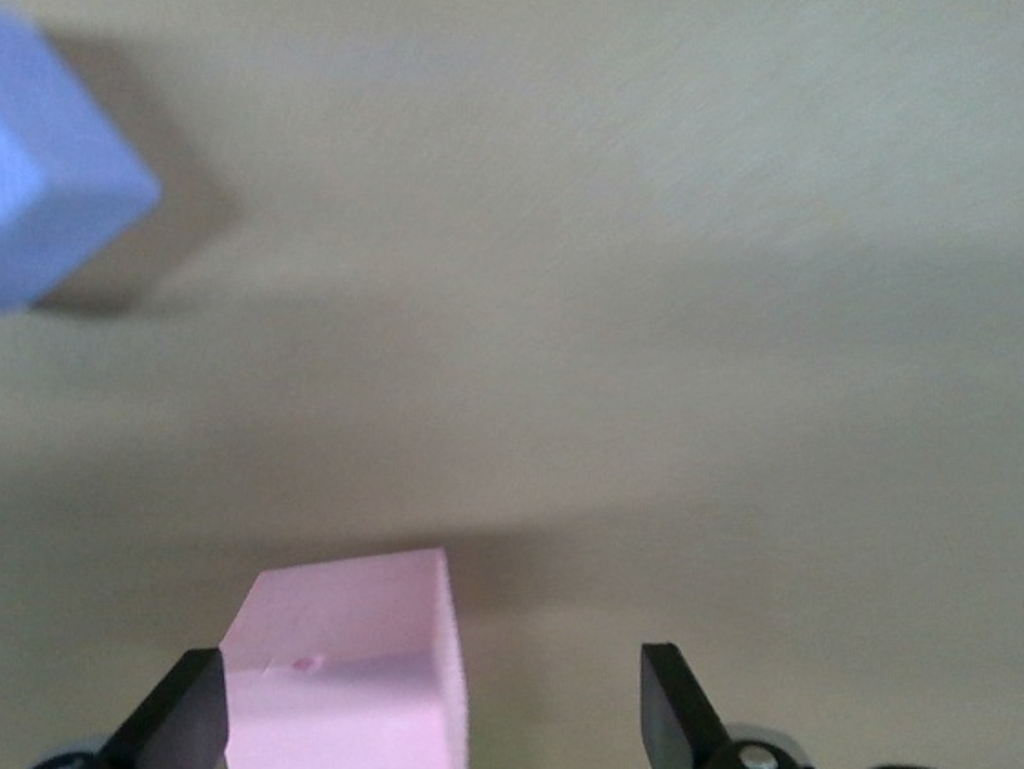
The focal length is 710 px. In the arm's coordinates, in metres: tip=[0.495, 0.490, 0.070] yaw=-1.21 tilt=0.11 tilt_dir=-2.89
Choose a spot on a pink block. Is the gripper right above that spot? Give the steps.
Pink block: pixel (352, 706)
Going straight down, the gripper lands at: (440, 625)
Offset right in the image ≈ -0.019 m
Offset up in the image ≈ -0.012 m
Image right, in the arm's axes = (cos(yaw), sin(yaw)) = (cos(-1.21), sin(-1.21)) = (0.353, -0.936)
Image up, in the arm's axes = (-sin(yaw), cos(yaw)) = (0.936, 0.353)
Move = offset right × image right + offset up × image up = -0.019 × (0.353, -0.936) + (-0.012) × (0.936, 0.353) = (-0.018, 0.014) m
Target = tip + move = (0.495, 0.490) + (-0.018, 0.014) = (0.477, 0.504) m
Distance to move = √((-0.018)² + 0.014²) = 0.023 m
Lined up (within 0.02 m)? 0.023 ≥ 0.02, so no
